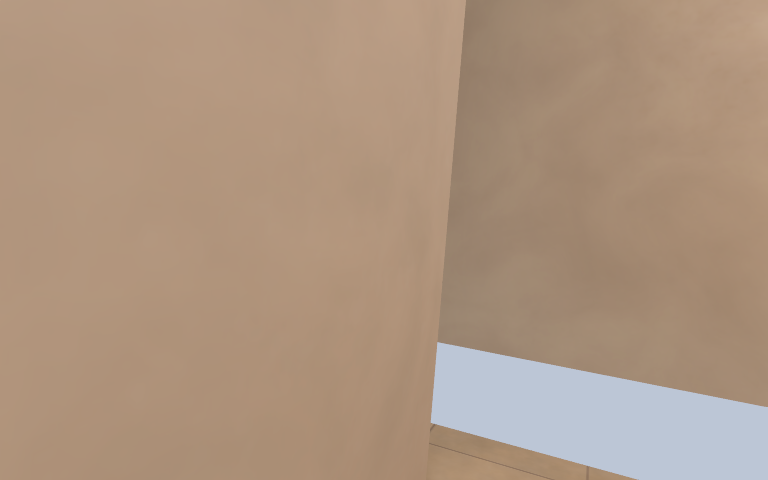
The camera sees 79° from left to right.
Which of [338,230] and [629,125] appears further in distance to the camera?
[629,125]

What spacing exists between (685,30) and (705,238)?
681 mm

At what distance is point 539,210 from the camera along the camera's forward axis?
172.0 centimetres

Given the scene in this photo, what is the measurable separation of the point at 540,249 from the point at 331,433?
1.382m

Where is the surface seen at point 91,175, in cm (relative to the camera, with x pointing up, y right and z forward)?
(3.4, -15.4, 24.4)

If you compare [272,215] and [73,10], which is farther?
[272,215]

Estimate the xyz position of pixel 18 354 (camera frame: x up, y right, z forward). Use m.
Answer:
(-0.054, -0.174, 0.220)

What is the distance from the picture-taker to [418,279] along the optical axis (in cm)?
72.4

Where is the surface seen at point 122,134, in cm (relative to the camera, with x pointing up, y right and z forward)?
(5.9, -14.5, 25.7)

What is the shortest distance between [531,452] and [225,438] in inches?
36.11

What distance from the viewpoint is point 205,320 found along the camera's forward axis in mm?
327

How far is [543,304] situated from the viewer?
68.00 inches

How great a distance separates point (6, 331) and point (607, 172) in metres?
1.724

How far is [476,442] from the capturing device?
43.31 inches

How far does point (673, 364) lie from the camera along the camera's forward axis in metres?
1.560

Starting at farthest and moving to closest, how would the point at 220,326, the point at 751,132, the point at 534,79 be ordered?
the point at 534,79
the point at 751,132
the point at 220,326

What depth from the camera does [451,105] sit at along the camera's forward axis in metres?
0.790

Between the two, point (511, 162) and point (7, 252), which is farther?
point (511, 162)

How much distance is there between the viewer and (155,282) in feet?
0.938

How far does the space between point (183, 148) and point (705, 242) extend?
169.2 centimetres

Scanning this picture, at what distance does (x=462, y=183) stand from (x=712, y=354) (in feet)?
3.351

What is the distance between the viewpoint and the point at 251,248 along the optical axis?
1.192 ft

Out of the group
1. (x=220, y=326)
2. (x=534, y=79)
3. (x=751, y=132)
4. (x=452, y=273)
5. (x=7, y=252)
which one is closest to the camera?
(x=7, y=252)
